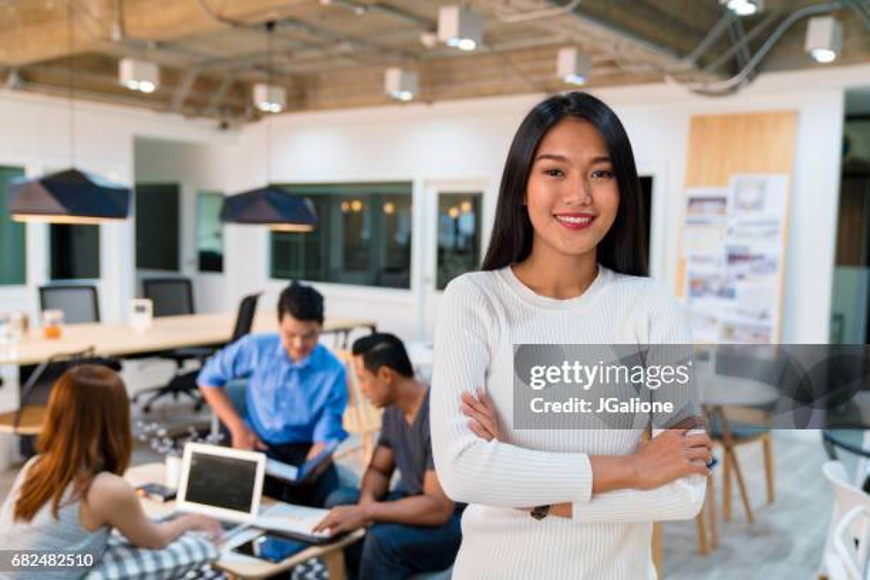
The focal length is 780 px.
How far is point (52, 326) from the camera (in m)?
5.094
